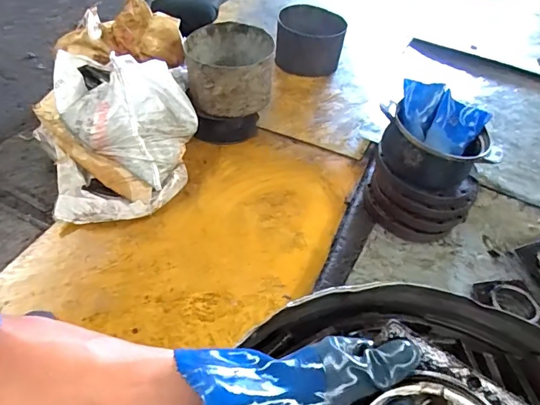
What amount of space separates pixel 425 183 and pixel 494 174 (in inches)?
17.86

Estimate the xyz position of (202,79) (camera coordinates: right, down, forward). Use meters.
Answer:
(-0.200, -0.362, 1.267)

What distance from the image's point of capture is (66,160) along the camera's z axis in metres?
1.15

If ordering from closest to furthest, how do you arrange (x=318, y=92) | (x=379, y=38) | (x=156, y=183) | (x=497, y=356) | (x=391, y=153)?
(x=497, y=356), (x=391, y=153), (x=156, y=183), (x=318, y=92), (x=379, y=38)

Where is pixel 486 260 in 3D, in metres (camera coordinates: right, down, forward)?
(0.557, 0.148, 1.187)

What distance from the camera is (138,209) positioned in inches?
46.56

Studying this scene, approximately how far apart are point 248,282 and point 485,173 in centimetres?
83.2

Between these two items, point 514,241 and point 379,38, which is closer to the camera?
point 514,241

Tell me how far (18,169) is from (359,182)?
1.01 meters

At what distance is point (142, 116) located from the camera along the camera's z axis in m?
1.21

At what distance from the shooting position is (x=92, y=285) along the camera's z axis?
1032 mm

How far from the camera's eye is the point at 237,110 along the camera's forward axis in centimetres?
135.6

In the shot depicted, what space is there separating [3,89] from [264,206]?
997 mm

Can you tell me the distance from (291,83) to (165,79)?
59.9cm

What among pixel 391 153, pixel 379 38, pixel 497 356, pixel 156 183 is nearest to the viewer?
pixel 497 356

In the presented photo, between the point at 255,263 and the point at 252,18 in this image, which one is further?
the point at 252,18

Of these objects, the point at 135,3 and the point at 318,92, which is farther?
the point at 318,92

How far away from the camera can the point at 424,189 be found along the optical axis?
3.616ft

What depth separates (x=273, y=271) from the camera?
3.685ft

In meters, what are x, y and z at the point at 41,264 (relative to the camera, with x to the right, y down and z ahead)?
(-0.563, 0.152, 1.048)

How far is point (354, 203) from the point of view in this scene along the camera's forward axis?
4.143ft

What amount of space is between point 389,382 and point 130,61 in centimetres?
113.3

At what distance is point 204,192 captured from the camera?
125.7cm
